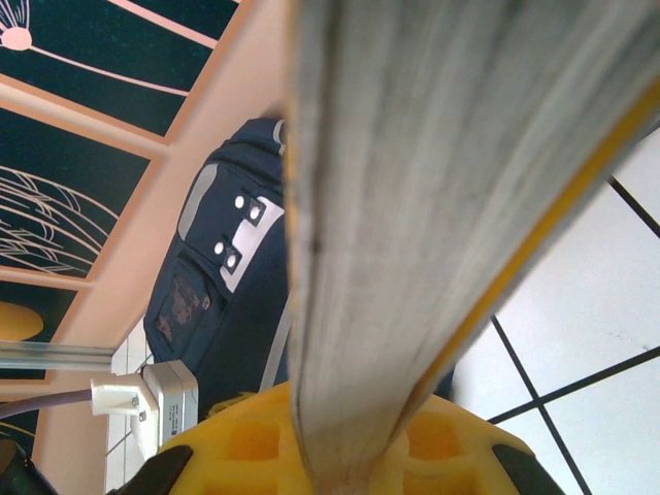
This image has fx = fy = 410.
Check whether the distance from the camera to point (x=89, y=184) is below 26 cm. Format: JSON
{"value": false}
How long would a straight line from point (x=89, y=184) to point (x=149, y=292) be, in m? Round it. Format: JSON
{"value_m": 0.29}
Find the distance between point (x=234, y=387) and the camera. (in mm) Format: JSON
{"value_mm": 383}
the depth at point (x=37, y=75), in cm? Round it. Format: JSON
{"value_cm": 43}
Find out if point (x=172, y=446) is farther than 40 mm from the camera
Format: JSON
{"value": true}
